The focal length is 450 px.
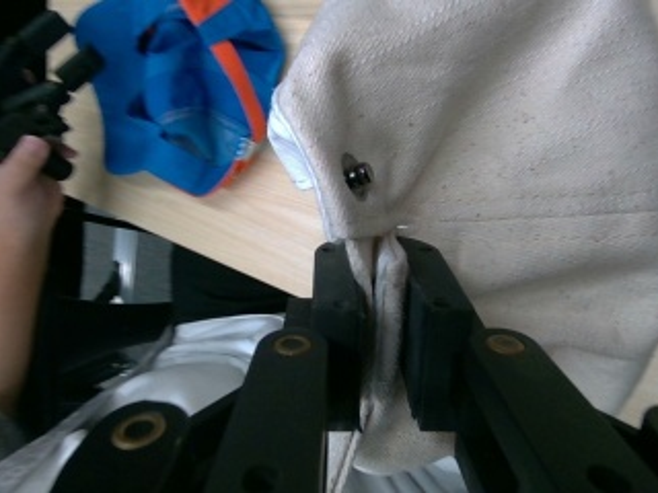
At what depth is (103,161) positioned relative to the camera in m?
0.500

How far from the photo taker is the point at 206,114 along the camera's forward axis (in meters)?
0.384

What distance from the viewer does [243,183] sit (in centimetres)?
39.8

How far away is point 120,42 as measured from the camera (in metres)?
0.420

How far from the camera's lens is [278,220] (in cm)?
38.5

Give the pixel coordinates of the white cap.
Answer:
(517,132)

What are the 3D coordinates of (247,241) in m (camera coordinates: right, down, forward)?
(-0.074, -0.005, 0.408)

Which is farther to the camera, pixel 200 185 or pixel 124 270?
pixel 124 270

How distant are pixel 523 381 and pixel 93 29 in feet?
1.583

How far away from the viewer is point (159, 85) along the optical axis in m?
0.376

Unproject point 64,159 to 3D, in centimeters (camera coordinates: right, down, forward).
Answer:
(-24.9, -8.2, 42.2)

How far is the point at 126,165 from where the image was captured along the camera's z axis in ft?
1.502

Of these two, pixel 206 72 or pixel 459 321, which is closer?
pixel 459 321

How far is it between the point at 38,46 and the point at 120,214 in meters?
0.178

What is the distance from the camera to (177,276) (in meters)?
0.574

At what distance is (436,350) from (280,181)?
315 millimetres

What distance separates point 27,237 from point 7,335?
0.106 meters

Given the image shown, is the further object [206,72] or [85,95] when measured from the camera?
[85,95]
